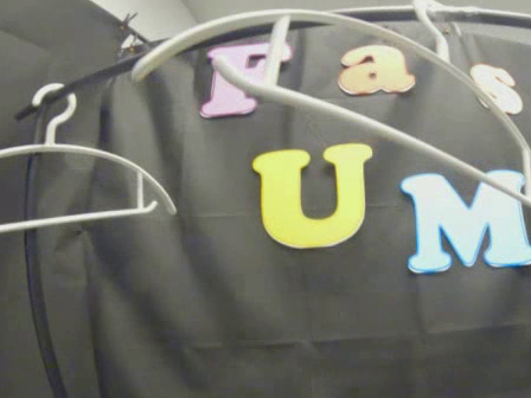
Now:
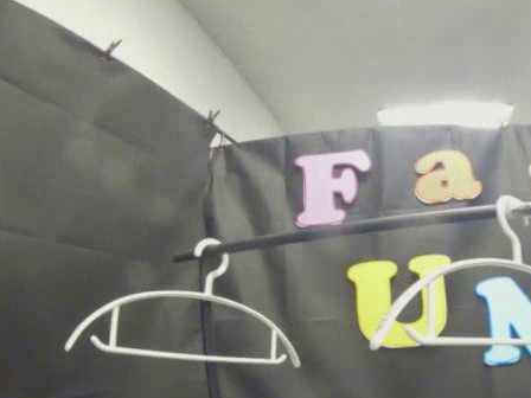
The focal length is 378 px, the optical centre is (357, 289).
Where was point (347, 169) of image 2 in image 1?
[264, 60]
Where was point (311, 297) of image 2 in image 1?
[209, 190]
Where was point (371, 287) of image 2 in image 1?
[279, 178]
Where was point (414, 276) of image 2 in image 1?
[329, 167]
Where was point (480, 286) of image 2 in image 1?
[406, 182]
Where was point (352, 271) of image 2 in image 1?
[258, 161]
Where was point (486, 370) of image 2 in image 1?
[411, 280]
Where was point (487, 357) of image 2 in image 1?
[412, 263]
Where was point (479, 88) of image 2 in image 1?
hidden
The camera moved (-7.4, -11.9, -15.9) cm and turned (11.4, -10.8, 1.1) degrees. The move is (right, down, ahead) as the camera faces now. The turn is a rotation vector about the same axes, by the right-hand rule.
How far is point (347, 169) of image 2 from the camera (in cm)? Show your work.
Match in image 1: (264, 60)
Lens distortion: too large to triangulate
Estimated depth: about 135.0 cm
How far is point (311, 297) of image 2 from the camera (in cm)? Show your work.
Match in image 1: (209, 190)
Lens distortion: too large to triangulate
Estimated depth: about 119.8 cm
